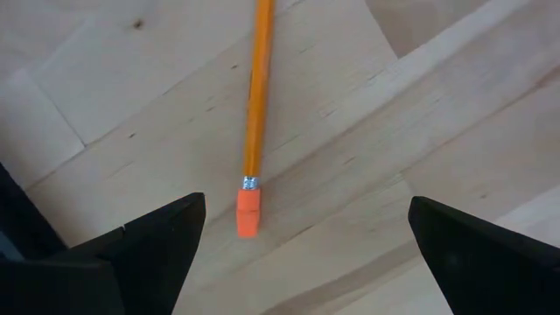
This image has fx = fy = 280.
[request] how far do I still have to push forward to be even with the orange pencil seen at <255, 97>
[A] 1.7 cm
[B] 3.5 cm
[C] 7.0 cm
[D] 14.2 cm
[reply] B
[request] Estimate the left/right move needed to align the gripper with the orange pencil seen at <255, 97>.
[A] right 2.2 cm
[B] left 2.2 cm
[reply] B
